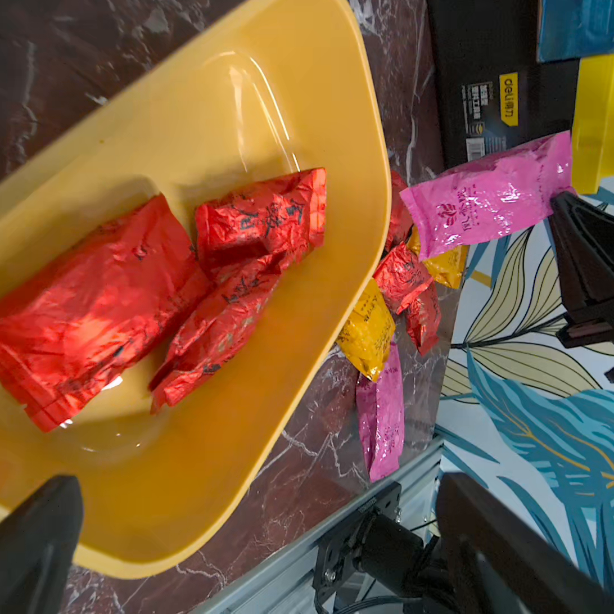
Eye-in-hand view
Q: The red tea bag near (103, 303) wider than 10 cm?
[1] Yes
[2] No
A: [2]
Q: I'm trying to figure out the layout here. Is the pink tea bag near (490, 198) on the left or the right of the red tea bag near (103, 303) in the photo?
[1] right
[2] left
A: [1]
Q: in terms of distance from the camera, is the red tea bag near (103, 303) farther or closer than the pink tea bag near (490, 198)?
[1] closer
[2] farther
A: [1]
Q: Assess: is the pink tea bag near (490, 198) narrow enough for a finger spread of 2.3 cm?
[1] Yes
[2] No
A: [2]
